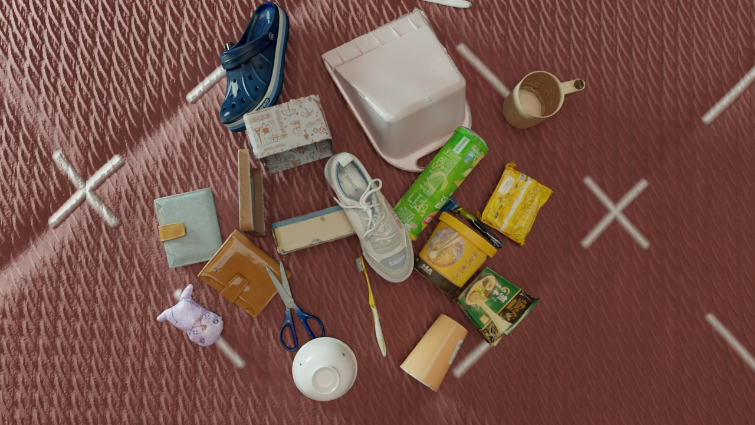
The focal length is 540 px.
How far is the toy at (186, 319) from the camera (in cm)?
96.9
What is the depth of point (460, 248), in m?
0.913
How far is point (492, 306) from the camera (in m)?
0.920
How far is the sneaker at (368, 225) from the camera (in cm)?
89.3
